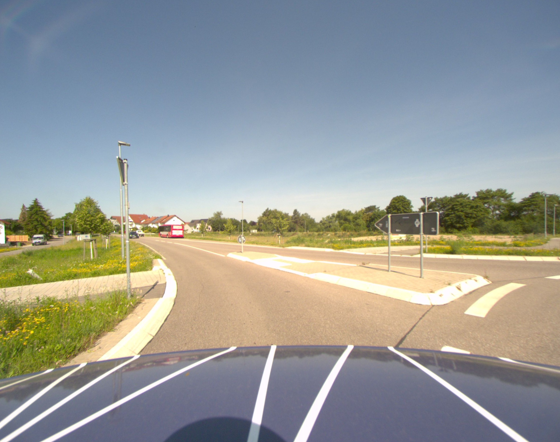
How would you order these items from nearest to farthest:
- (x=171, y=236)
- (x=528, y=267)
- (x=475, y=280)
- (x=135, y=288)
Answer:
1. (x=135, y=288)
2. (x=475, y=280)
3. (x=528, y=267)
4. (x=171, y=236)

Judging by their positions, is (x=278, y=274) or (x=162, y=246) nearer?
(x=278, y=274)

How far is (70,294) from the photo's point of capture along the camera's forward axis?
21.4ft

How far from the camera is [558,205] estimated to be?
2230 inches

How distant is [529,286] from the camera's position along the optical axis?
6770 millimetres

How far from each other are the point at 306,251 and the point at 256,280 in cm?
993

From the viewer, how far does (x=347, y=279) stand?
7.42 metres

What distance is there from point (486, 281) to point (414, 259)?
556 cm

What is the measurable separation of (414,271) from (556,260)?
21.4 ft

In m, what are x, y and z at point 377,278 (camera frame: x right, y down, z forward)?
(3.13, 1.87, 7.35)

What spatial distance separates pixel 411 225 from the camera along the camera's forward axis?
21.2ft

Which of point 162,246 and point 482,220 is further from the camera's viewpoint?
point 482,220

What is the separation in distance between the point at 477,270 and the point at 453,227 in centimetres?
7177

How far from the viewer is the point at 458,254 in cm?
1106

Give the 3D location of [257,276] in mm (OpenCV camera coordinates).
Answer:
(-886, 2105, 8419)

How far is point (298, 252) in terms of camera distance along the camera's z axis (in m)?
17.7

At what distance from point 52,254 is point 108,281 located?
20415 mm

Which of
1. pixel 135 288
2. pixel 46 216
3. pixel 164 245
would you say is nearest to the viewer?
pixel 135 288

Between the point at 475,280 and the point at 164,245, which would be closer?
the point at 475,280

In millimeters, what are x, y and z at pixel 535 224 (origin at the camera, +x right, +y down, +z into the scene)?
(57300, 868, 52936)

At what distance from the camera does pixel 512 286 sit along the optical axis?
6762mm

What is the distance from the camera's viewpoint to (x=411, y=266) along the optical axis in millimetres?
10389

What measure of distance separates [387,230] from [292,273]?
400 centimetres
